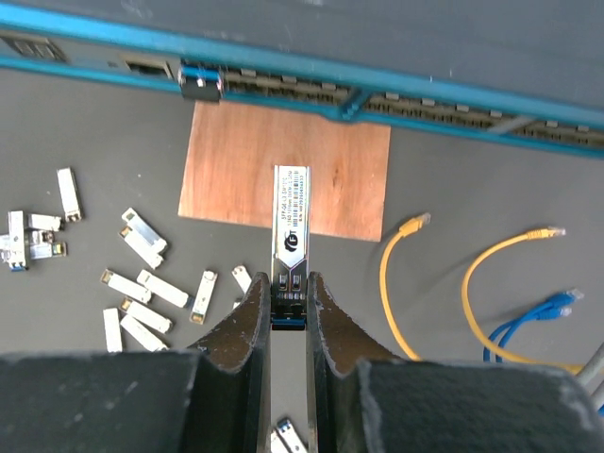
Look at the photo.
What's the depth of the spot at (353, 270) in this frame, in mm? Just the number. 416
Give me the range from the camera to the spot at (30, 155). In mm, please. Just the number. 382
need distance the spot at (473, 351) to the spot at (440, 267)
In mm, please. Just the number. 105
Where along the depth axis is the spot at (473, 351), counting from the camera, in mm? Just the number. 428
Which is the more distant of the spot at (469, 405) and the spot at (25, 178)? spot at (25, 178)
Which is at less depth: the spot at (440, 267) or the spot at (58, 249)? spot at (58, 249)
